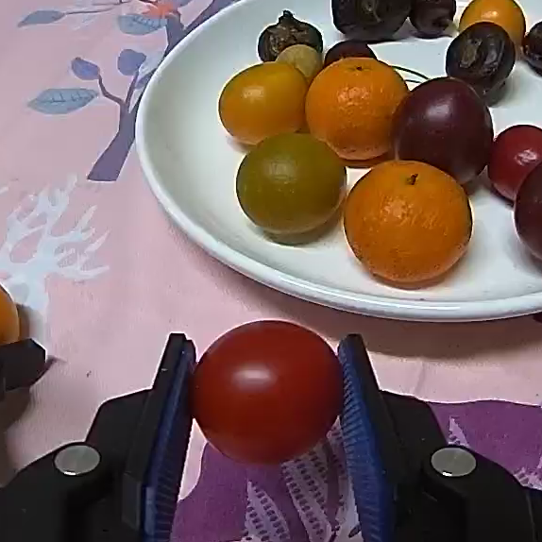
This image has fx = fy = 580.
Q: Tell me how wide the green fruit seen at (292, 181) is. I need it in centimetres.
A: Close to 3.8 centimetres.
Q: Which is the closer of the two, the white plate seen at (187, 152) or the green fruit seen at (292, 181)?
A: It's the green fruit.
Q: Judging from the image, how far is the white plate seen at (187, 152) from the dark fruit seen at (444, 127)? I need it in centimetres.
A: I'd say 11.2 centimetres.
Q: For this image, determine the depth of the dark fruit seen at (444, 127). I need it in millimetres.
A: Around 202 millimetres.
